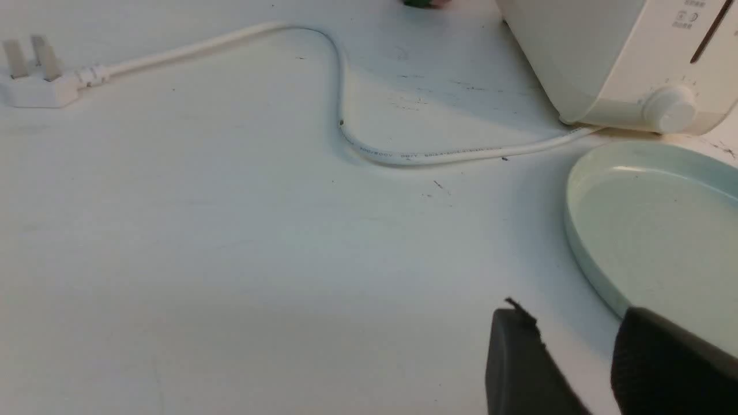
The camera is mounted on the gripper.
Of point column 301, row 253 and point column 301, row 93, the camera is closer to point column 301, row 253.
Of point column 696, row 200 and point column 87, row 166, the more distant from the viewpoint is point column 696, row 200.
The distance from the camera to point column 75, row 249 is 9.3 inches.
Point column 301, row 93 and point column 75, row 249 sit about 7.1 inches from each other.
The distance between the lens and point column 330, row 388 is 8.3 inches.
